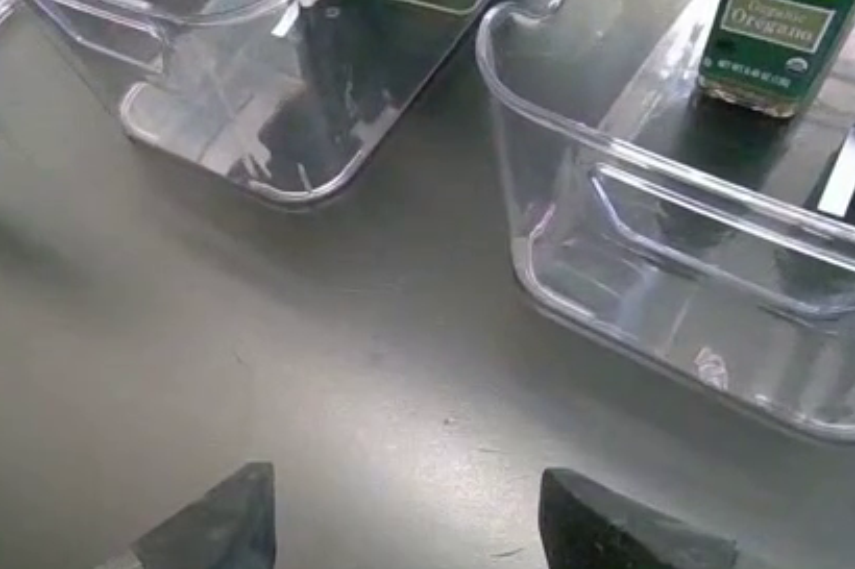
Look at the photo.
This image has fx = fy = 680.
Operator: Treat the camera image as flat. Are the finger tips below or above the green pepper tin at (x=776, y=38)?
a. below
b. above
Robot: a
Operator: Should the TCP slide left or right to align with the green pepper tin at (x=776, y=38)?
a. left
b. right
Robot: b
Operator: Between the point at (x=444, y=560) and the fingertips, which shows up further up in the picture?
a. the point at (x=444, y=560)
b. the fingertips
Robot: b
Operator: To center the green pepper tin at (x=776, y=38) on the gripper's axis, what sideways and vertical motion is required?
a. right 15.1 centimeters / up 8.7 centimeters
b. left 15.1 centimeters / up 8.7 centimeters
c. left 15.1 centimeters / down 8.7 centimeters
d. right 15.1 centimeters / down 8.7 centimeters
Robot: a
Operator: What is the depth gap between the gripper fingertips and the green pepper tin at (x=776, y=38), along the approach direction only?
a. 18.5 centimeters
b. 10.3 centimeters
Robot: a
